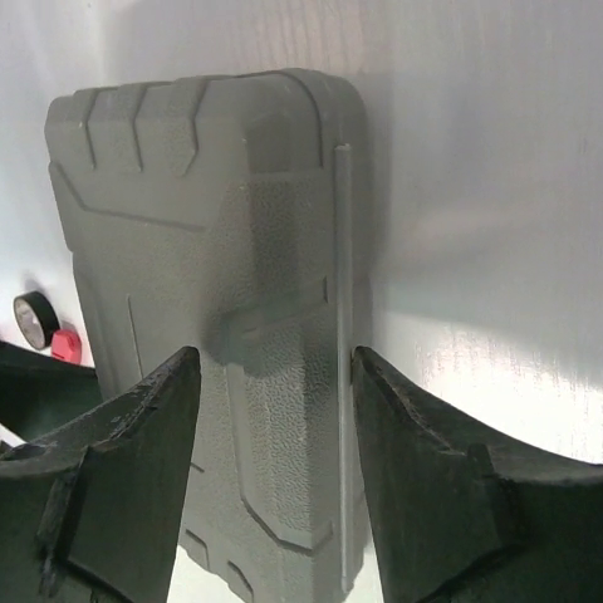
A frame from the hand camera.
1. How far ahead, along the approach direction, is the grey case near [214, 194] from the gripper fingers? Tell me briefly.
Estimated 2.0 cm.
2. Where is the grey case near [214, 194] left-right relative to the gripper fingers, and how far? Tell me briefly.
1.5 cm to the left, approximately.
